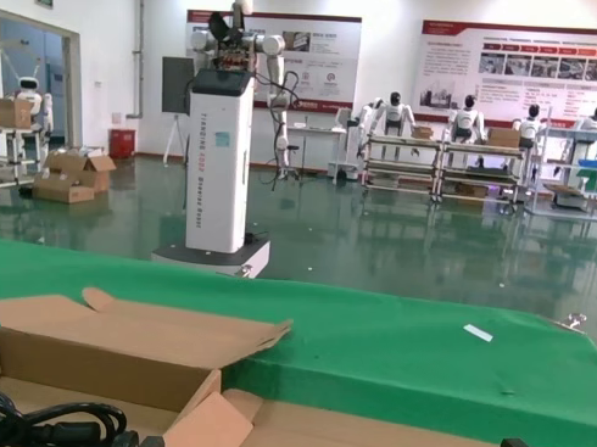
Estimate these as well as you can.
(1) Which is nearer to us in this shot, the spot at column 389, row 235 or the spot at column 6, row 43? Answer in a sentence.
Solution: The closer one is the spot at column 389, row 235.
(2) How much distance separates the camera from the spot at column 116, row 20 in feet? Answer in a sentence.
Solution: That's 21.9 feet.
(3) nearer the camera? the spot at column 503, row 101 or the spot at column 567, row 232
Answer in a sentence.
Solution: The spot at column 567, row 232 is nearer the lens.
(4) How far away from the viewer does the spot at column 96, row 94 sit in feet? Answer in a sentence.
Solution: It's 21.5 feet away.
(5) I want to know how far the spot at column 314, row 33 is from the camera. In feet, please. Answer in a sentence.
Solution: It's roughly 21.3 feet from the lens.
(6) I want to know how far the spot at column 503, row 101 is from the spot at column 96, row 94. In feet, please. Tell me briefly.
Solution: Approximately 17.8 feet.
